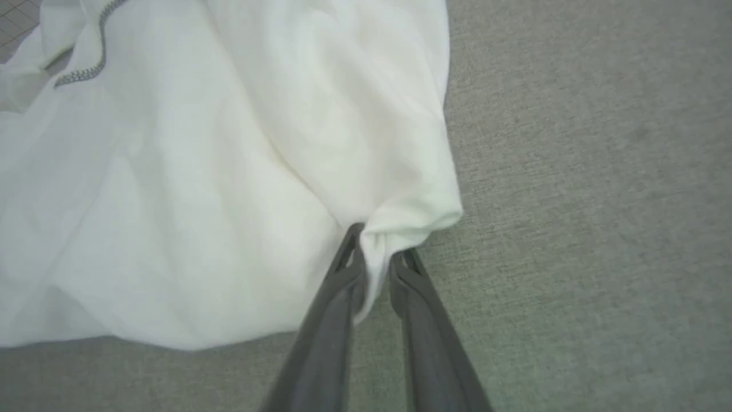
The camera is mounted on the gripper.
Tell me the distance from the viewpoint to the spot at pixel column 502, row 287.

Around 0.117 metres

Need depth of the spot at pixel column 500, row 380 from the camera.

Around 0.110 metres

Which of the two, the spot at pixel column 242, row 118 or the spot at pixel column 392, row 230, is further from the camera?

The spot at pixel column 242, row 118

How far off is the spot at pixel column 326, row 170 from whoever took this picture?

Around 0.116 metres

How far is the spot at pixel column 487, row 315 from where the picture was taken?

Around 0.116 metres

